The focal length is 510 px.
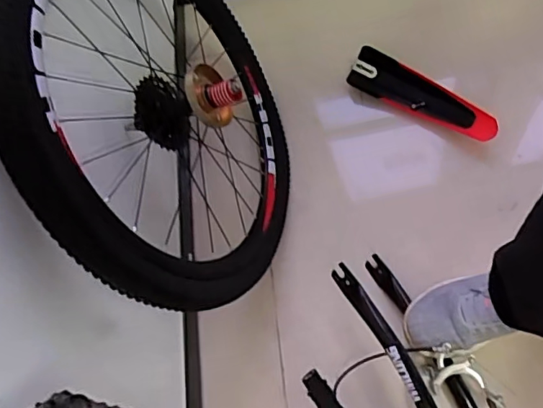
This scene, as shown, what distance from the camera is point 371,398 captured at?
869mm

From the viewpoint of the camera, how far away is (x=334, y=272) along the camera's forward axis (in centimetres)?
76.1

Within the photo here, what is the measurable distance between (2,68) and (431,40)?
0.977 meters

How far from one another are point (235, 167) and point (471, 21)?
2.400 ft

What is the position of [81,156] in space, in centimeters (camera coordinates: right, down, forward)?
(-23.6, -6.6, 71.0)

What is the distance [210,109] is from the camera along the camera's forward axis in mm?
693

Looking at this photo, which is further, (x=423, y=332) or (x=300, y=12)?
(x=300, y=12)

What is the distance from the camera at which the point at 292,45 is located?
1.186 meters

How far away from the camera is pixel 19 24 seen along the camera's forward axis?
0.498 m

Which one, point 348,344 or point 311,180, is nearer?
point 348,344

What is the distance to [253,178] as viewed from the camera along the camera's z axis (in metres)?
0.849

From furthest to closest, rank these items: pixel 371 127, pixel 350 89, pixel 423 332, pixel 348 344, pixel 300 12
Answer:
pixel 371 127
pixel 300 12
pixel 350 89
pixel 348 344
pixel 423 332

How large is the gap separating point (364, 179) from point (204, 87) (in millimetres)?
2127

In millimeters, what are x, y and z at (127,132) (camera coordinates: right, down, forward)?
(-192, -103, 745)

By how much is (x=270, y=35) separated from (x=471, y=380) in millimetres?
825

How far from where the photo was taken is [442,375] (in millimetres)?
710

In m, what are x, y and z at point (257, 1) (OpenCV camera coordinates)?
(-0.028, -0.435, 1.069)

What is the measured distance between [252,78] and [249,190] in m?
0.208

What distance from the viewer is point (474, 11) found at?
3.633ft

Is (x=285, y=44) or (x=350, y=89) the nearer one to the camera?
(x=350, y=89)

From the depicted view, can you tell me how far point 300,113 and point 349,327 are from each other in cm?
164.4

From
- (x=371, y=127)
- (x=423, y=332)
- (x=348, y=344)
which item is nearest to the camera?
(x=423, y=332)

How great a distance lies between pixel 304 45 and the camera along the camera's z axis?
119.1 centimetres
